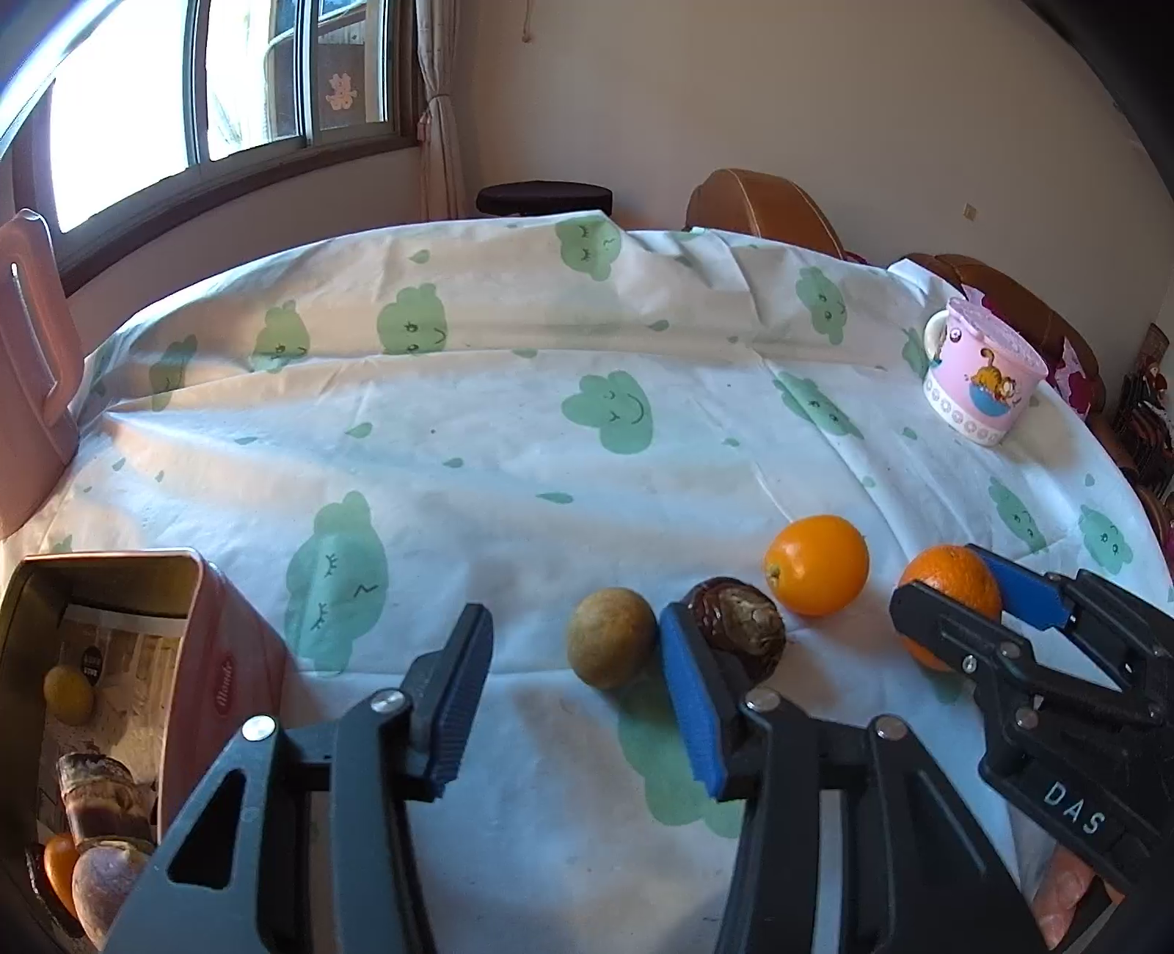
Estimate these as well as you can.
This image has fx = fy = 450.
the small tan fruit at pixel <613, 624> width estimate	2.4 centimetres
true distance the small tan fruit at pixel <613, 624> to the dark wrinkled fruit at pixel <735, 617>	3.6 centimetres
